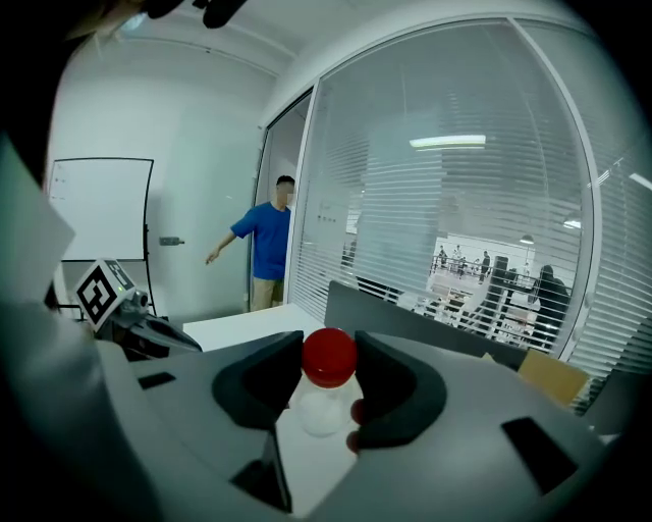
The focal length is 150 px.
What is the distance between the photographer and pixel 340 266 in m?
0.72

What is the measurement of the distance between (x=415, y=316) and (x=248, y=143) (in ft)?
6.70

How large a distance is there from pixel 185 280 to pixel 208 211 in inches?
27.62

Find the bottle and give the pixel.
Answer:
[322,410]

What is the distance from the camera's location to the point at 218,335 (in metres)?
0.51

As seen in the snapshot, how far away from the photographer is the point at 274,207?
1.24 metres

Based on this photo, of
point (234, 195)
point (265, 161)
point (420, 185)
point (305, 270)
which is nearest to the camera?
point (420, 185)

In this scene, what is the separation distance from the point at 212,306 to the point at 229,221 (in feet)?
3.01

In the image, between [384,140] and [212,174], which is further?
[212,174]

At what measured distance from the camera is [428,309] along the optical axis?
448mm

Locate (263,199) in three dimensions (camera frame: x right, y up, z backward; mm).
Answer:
(-813, 728, -1827)

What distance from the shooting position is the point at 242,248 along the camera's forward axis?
5.135 ft

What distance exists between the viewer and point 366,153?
0.59 metres

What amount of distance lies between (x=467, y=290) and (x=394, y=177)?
45.8cm

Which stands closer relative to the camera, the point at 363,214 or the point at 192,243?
the point at 363,214

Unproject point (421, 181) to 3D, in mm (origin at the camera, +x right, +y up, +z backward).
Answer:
(326, 254, -450)

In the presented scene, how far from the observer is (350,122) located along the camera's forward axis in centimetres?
62.4

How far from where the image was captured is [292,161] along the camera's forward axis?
6.641 feet
